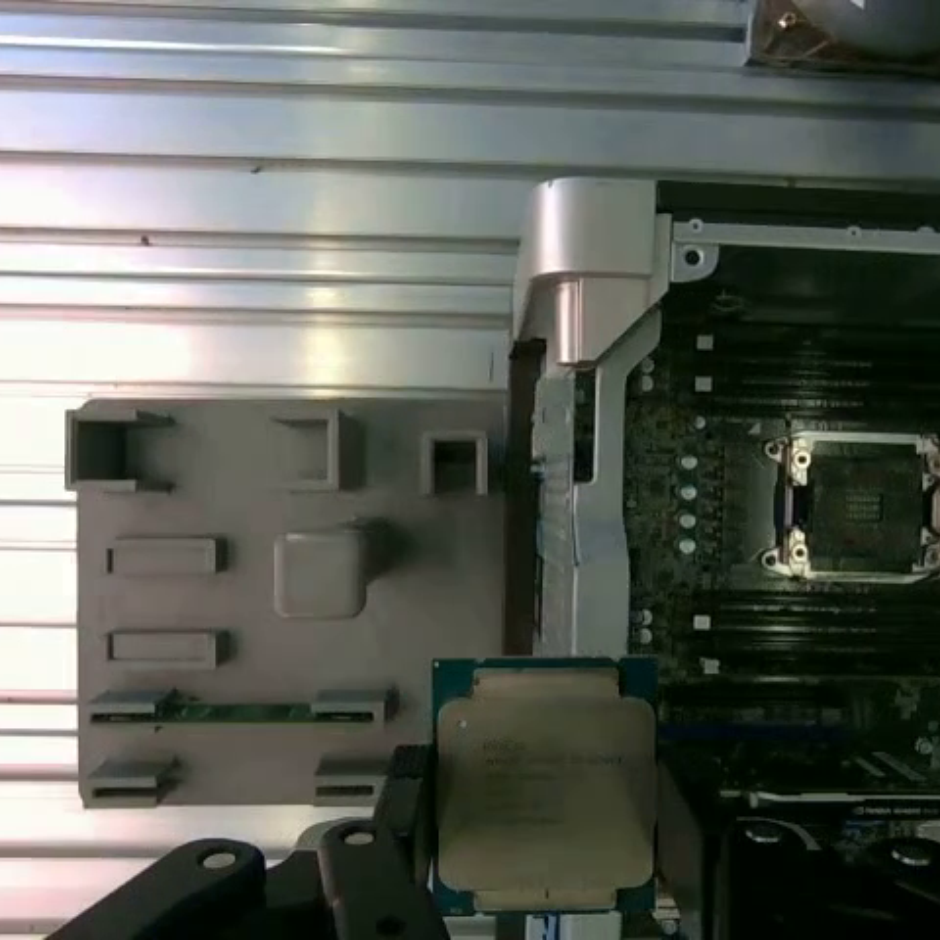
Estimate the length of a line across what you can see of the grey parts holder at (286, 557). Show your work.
Real size ≈ 21.4 cm
Opposite edges: (79, 603), (502, 603)
Size in the image = 502 − 79 = 423 px
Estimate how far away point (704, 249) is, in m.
0.24
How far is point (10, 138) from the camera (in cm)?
39.9
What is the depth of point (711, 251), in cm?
24.2
